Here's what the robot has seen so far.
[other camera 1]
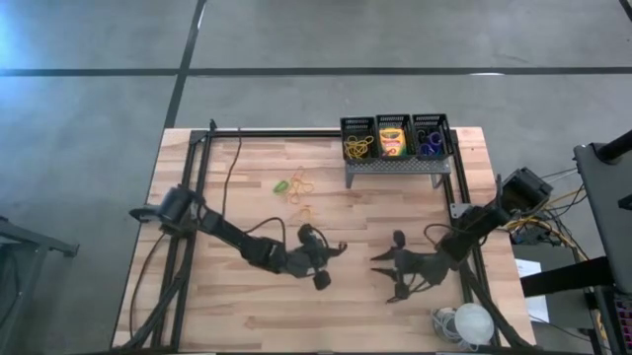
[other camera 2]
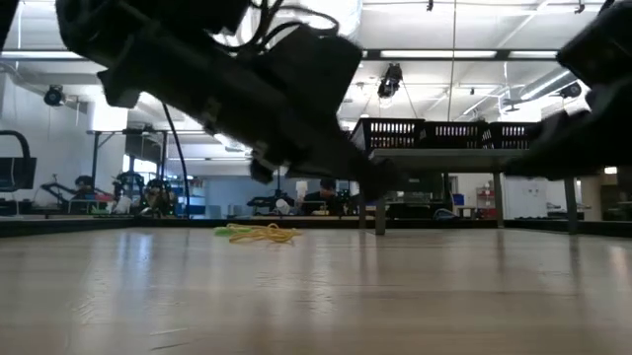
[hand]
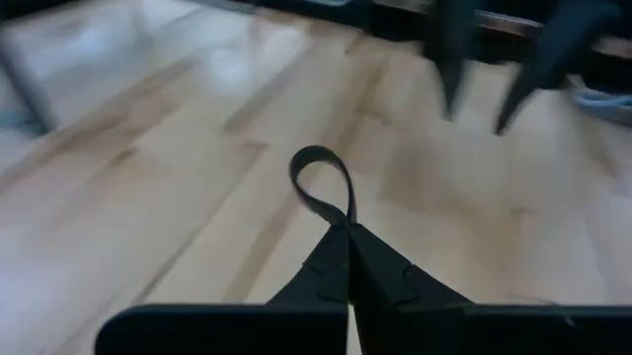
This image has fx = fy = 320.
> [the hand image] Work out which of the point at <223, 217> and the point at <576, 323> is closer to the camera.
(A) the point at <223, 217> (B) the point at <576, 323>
(B)
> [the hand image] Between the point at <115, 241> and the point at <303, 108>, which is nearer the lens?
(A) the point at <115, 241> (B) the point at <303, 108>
(A)
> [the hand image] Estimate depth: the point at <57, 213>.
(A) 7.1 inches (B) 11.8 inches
(A)
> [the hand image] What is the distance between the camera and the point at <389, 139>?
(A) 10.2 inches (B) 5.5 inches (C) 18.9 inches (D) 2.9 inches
(A)
